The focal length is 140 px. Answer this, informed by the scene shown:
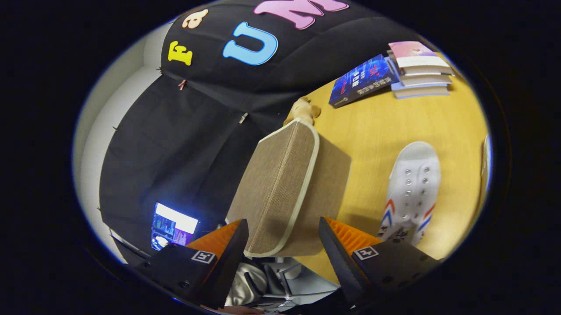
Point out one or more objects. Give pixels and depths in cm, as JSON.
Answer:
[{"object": "bench", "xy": [372, 127], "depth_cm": 30.4}, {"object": "storage box", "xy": [289, 188], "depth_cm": 22.5}]

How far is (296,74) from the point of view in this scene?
0.686 metres

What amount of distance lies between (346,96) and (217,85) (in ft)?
3.488

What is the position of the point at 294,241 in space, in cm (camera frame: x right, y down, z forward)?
(1.8, 16.1, 22.1)

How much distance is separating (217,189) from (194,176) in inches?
8.29

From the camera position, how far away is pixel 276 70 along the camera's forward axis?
2.270 ft

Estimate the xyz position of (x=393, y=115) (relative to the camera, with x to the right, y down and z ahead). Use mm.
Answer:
(264, -132, 255)

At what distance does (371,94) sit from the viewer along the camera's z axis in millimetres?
337

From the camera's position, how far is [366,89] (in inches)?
12.04

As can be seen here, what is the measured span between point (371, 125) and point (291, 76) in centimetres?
65.9

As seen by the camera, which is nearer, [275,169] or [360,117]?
[275,169]

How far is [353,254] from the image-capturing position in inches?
2.58

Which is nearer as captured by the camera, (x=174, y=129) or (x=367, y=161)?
(x=367, y=161)

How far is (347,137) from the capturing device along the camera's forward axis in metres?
0.367

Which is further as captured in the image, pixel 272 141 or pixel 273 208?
pixel 272 141

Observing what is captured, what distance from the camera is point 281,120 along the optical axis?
116.4 centimetres

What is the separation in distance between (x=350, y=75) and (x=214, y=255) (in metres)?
0.605

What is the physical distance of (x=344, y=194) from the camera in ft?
0.971
